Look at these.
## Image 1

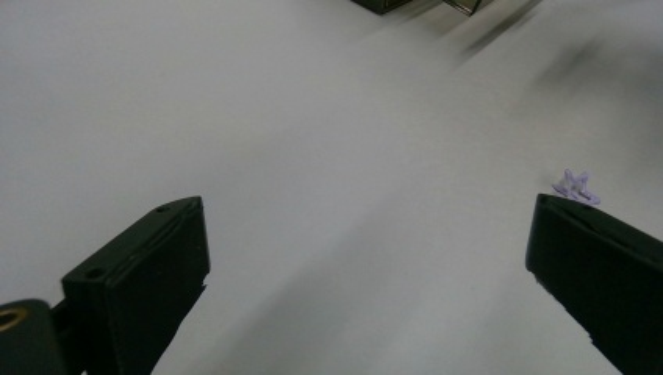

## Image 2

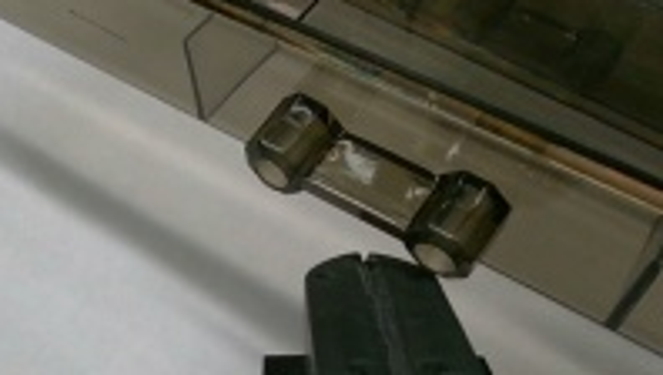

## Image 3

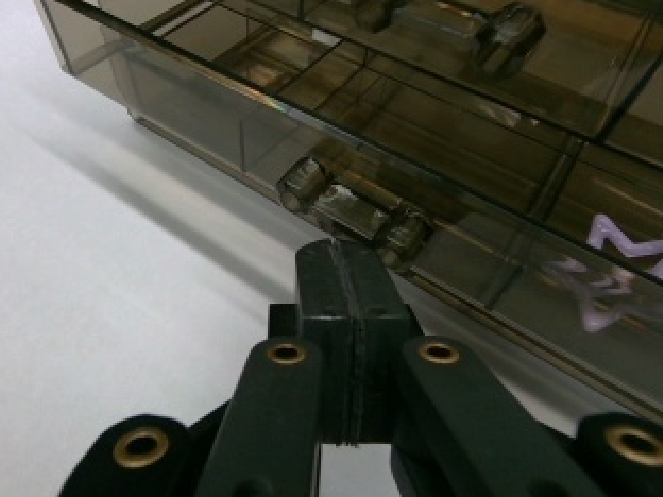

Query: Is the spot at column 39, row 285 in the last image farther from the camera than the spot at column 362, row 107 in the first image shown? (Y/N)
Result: N
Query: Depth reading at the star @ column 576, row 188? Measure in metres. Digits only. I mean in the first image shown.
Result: 0.200
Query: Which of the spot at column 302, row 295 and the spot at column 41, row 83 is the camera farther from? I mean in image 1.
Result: spot at column 41, row 83
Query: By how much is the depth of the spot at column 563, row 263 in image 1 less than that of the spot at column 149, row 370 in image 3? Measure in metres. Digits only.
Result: 0.052
